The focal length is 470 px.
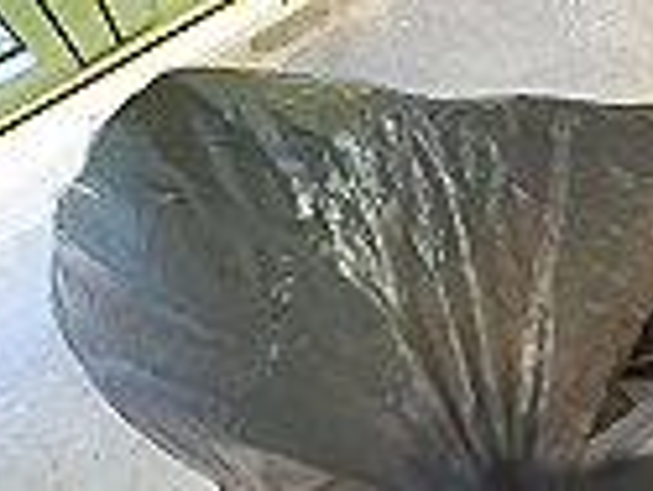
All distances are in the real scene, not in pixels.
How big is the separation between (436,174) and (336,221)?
3.5 cm

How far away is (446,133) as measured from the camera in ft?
0.522

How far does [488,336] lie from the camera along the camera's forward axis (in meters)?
0.126

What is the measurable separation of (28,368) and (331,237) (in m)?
0.706

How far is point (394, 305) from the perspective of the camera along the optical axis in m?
0.134

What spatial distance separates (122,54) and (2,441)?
585 mm

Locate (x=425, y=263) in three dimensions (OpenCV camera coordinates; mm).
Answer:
(29, 5, 137)

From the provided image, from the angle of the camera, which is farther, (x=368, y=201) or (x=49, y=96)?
(x=49, y=96)

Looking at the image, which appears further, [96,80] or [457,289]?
[96,80]

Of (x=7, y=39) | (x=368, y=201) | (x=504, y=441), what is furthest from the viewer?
(x=7, y=39)

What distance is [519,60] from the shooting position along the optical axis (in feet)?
2.909

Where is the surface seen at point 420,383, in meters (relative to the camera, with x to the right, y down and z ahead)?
(0.025, 0.037, 0.125)

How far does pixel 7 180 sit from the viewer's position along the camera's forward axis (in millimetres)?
725

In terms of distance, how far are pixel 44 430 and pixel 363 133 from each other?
28.11 inches

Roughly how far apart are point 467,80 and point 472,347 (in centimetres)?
85.0

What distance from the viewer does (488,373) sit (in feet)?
0.404

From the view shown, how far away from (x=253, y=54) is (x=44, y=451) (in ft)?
2.217

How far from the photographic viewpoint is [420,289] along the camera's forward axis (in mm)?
134

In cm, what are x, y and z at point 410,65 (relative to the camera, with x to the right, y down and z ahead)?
(15.2, -32.7, 85.3)

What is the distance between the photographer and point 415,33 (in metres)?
0.867

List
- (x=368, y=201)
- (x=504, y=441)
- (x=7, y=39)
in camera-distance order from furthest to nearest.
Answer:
(x=7, y=39)
(x=368, y=201)
(x=504, y=441)

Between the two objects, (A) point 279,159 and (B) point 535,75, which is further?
(B) point 535,75

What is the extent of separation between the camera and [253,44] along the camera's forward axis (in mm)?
818
